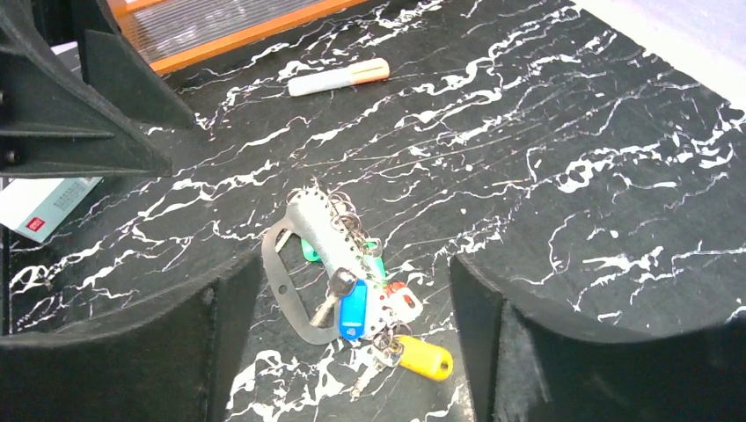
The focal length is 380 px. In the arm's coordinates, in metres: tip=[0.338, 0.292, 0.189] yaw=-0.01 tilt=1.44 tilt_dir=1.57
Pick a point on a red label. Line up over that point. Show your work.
Red label: at (34, 224)
Where the gripper would land: (390, 355)
Error right in the picture ≈ -0.350 m
Error up in the picture ≈ 0.135 m
Picture right, in the arm's axes = (cos(yaw), sin(yaw)) = (cos(-0.01), sin(-0.01)) = (1.000, -0.010)
Picture up, in the arm's axes = (-sin(yaw), cos(yaw)) = (0.010, 1.000)
Move = error right * picture right + error up * picture up = -0.350 * (1.000, -0.010) + 0.135 * (0.010, 1.000) = (-0.349, 0.139) m
Target = tip + move = (0.338, 0.292) + (-0.349, 0.139) = (-0.011, 0.431) m
Length of the move = sqrt((-0.349)^2 + 0.139^2) = 0.376 m
Lined up already (within 0.02 m)? 0.376 >= 0.02, so no
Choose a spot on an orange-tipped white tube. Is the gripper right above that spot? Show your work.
Orange-tipped white tube: at (369, 70)
Where the gripper would land: (390, 355)
Error right in the picture ≈ -0.010 m
Error up in the picture ≈ 0.306 m
Picture right, in the arm's axes = (cos(yaw), sin(yaw)) = (cos(-0.01), sin(-0.01)) = (1.000, -0.010)
Picture up, in the arm's axes = (-sin(yaw), cos(yaw)) = (0.010, 1.000)
Move = error right * picture right + error up * picture up = -0.010 * (1.000, -0.010) + 0.306 * (0.010, 1.000) = (-0.007, 0.306) m
Target = tip + move = (0.338, 0.292) + (-0.007, 0.306) = (0.331, 0.598) m
Length of the move = sqrt((-0.007)^2 + 0.306^2) = 0.306 m
Lined up (within 0.02 m)? 0.306 >= 0.02, so no
